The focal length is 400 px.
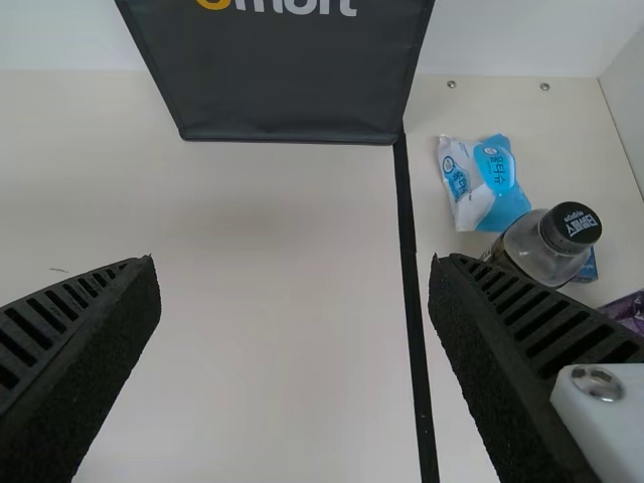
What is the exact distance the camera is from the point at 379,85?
1.471 feet

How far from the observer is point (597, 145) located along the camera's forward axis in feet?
1.786

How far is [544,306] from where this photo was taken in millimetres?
83

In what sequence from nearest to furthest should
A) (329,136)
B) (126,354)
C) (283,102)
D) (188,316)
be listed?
1. (126,354)
2. (188,316)
3. (283,102)
4. (329,136)

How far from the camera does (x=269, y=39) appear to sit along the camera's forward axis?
393 millimetres

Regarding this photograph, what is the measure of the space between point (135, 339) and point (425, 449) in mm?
368

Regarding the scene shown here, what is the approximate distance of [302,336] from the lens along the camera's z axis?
1.405 ft

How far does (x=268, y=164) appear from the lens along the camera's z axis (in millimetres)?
520

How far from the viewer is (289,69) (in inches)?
16.87

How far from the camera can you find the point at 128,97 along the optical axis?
56.4 cm

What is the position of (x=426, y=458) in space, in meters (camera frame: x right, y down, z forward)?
(0.100, 0.211, 0.381)

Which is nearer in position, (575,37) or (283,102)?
(283,102)

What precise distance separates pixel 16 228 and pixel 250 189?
0.937ft

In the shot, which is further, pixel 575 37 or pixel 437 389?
pixel 575 37

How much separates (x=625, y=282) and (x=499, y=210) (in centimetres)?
17.7

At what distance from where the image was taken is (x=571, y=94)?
582mm

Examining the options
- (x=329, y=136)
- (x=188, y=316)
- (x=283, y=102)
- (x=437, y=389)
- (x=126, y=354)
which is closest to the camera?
(x=126, y=354)

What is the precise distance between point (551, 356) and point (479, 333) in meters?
0.014

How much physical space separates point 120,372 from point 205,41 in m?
0.389

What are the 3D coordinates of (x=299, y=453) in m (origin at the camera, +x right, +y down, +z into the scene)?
(-0.023, 0.206, 0.381)

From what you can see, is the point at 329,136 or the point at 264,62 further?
the point at 329,136

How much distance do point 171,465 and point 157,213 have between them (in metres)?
0.279

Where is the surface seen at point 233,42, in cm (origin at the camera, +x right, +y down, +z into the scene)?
(-9.0, -20.1, 39.7)
